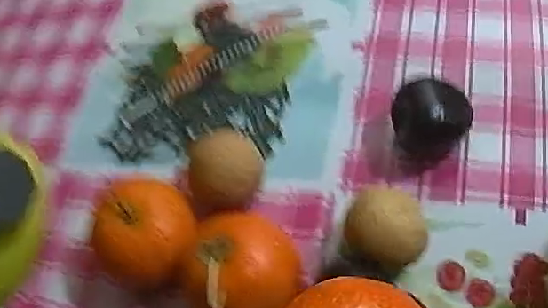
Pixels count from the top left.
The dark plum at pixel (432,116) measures three centimetres across.
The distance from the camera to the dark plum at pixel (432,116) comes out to seventeen centimetres.
